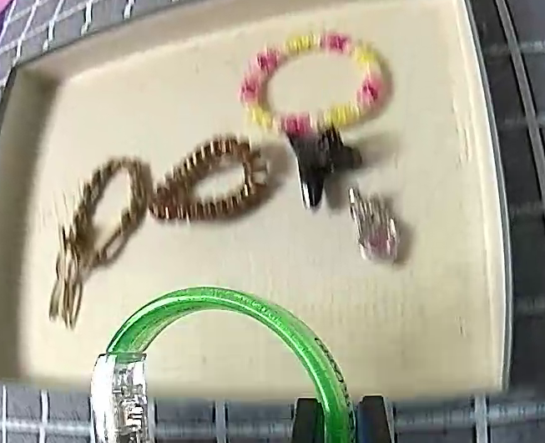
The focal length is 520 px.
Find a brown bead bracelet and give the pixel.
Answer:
[215,188]

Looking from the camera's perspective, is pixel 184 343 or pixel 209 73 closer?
pixel 184 343

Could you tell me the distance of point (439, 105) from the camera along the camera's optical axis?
230 mm

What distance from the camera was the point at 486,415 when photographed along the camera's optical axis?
184mm

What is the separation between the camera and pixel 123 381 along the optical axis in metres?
0.14

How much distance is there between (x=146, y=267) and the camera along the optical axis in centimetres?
25.9

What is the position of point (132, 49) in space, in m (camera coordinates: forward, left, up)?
(0.308, 0.091, 0.110)

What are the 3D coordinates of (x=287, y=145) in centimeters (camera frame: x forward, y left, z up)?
(25.0, -0.7, 3.7)

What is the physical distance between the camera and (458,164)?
0.22 metres

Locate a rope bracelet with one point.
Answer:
[107,217]

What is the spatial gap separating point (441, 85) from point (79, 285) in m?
0.22

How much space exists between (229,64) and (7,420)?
25.1cm

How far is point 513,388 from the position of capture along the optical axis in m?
0.18

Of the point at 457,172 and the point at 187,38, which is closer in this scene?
the point at 457,172

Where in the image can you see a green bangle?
[215, 393]

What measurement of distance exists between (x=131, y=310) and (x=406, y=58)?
18.8cm

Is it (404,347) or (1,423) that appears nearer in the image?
(404,347)

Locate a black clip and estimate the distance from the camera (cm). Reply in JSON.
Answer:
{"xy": [320, 167], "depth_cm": 22.6}

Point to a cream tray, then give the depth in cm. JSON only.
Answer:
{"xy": [15, 234], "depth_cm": 30.5}

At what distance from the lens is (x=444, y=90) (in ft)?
0.76

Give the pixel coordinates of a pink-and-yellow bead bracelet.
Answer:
(320, 84)

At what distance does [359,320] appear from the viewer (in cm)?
21.3

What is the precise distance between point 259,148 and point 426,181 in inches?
3.31
